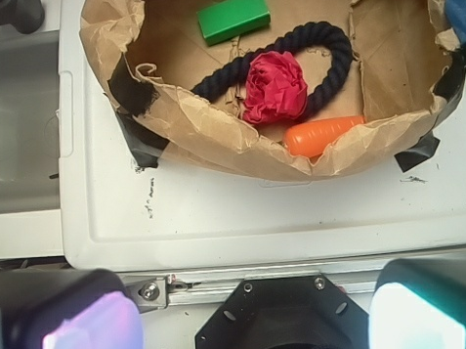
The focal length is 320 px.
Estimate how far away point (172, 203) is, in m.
0.28
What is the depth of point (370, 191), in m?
0.28
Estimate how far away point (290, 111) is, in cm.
24.4
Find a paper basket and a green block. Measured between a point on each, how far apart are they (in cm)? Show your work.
Paper basket: at (238, 147), depth ≈ 15.7 cm
Green block: at (233, 16), depth ≈ 27.9 cm
Gap in the image plane ≈ 12.6 cm
Depth gap = 27.9 − 15.7 = 12.2 cm
Straight-line distance = √(gap in the image plane² + depth gap²) = √(12.6² + 12.2²) = 17.5 cm
